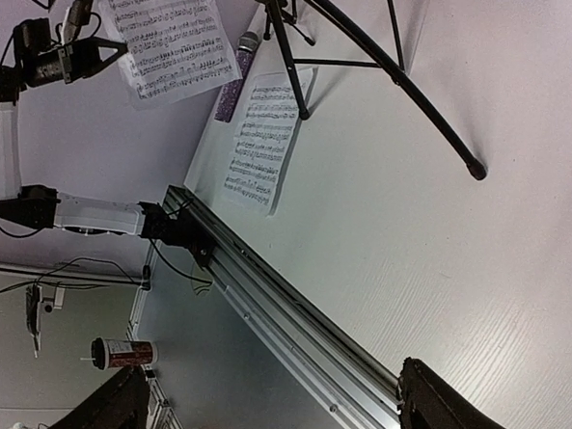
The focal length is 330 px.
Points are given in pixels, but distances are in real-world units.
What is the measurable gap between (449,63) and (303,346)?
48.2 cm

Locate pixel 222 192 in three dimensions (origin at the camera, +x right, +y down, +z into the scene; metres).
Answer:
(-0.146, -0.051, 0.749)

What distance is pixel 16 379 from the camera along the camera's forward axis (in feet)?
3.504

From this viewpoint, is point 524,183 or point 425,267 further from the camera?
point 425,267

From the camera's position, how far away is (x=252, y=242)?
642 millimetres

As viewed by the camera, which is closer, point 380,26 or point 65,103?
point 380,26

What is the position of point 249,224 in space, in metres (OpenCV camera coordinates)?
(-0.073, 0.019, 0.658)

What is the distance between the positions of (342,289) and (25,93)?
2.560 ft

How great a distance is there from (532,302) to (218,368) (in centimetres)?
59.2

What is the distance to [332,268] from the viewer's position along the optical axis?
0.499m

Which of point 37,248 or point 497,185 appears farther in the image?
point 37,248

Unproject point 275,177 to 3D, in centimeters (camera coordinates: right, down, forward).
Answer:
(-2.0, -6.9, 62.3)

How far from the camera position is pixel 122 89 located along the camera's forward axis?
0.700m

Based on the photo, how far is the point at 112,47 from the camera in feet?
1.425

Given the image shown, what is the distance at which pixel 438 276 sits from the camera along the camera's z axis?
379 millimetres

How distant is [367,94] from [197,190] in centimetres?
50.9

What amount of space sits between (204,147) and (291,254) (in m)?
0.442

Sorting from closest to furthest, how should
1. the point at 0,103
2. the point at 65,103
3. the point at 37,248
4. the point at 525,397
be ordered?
1. the point at 525,397
2. the point at 0,103
3. the point at 65,103
4. the point at 37,248

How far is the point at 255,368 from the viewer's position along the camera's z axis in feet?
1.846

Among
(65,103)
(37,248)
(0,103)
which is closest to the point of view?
(0,103)

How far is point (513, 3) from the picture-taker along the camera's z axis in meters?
0.327

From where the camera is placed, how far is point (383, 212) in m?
0.451

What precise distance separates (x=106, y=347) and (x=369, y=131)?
2.653ft
